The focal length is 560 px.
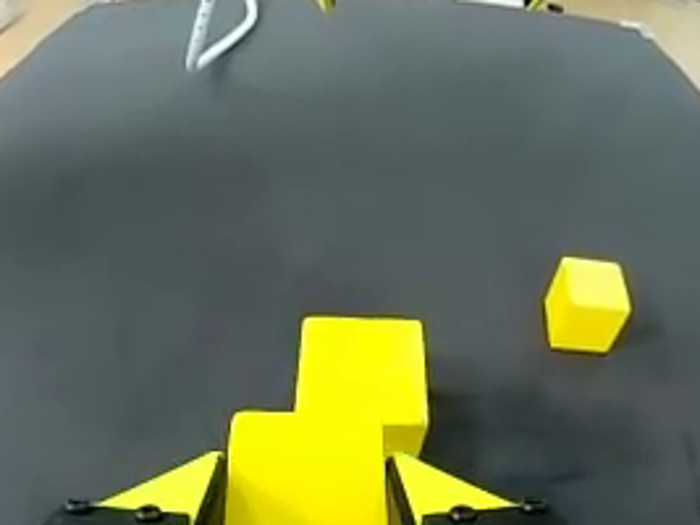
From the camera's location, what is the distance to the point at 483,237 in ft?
0.96

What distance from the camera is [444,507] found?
0.274 feet

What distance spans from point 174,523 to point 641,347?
235 millimetres

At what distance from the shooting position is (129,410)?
0.21 metres

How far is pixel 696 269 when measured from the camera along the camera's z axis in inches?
11.00

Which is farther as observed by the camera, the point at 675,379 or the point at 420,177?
the point at 420,177

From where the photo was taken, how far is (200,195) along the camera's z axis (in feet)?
1.02

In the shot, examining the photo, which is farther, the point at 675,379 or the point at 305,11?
the point at 305,11

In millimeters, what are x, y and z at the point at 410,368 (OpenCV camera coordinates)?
(14, 25, 128)

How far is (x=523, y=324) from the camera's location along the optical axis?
0.25 meters

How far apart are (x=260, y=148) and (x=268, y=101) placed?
0.202 ft

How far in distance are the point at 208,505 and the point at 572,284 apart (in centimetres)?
19.1

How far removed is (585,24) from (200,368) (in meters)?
0.55

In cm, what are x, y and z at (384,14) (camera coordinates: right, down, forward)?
(3.6, -25.0, 52.0)

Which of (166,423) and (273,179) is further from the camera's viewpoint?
(273,179)

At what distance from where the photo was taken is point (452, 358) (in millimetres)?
236

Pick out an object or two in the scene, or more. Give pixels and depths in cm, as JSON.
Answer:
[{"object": "yellow cube", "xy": [305, 489], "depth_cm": 9.8}]

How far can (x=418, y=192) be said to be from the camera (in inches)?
12.52
